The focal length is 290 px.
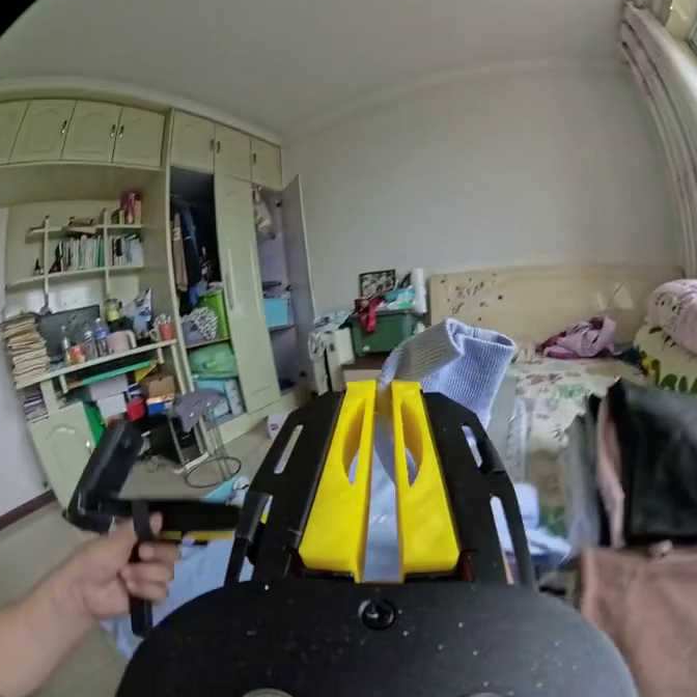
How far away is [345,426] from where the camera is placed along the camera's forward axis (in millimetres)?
95

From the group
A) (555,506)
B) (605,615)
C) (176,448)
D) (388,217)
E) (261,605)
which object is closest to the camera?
(261,605)

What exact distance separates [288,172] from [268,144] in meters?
0.36

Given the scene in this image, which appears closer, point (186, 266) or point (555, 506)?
point (555, 506)

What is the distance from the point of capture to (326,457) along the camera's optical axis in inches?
3.25

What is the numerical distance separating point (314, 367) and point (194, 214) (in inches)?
59.92

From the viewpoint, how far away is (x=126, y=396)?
1.71 metres

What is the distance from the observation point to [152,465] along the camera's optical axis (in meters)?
1.76

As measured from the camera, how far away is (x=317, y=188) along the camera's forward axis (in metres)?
2.46

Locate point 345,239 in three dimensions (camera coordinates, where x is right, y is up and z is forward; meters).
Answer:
(-0.036, 0.910, 2.389)

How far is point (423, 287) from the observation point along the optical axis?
6.837 feet

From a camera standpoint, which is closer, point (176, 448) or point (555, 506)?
point (555, 506)

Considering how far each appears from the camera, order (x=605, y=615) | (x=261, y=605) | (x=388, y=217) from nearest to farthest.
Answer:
(x=261, y=605) < (x=605, y=615) < (x=388, y=217)

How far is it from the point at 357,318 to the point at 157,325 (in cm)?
138.7

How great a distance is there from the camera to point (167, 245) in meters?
1.76

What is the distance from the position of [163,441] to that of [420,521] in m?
2.19

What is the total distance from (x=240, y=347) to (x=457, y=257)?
5.699 ft

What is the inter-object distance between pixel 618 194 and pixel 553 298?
0.93 meters

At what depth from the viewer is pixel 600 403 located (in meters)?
0.45

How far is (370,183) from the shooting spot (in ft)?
7.30

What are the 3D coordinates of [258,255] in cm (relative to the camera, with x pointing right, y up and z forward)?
(-79.4, 82.1, 250.7)

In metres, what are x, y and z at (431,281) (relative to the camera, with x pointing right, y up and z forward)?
(0.597, 0.498, 2.076)

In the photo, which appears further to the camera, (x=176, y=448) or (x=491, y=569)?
(x=176, y=448)
